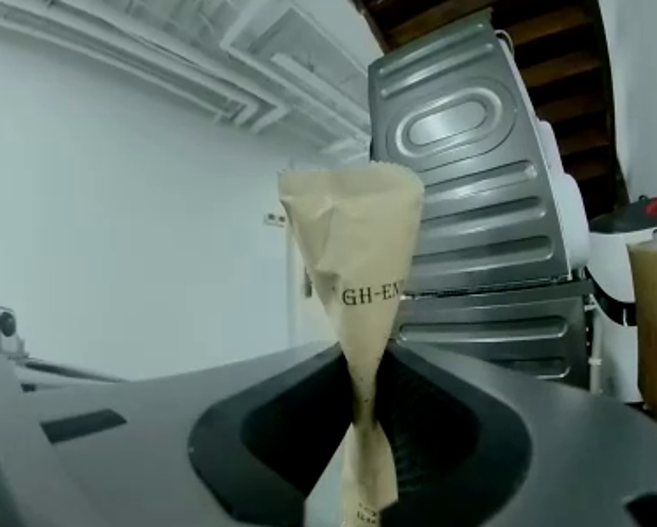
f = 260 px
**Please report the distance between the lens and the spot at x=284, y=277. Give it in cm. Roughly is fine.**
Looking through the camera, the spot at x=284, y=277 is about 229 centimeters away.

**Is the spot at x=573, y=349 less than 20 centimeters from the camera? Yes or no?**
No

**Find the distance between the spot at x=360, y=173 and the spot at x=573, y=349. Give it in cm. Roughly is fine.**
The actual distance between the spot at x=360, y=173 and the spot at x=573, y=349 is close to 65 centimeters.

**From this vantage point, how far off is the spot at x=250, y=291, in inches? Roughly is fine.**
The z-distance from the camera to the spot at x=250, y=291 is 81 inches.

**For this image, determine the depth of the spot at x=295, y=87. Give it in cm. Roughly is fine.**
The spot at x=295, y=87 is at a depth of 161 centimeters.

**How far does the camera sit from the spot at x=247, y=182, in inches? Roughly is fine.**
The spot at x=247, y=182 lies at roughly 81 inches from the camera.

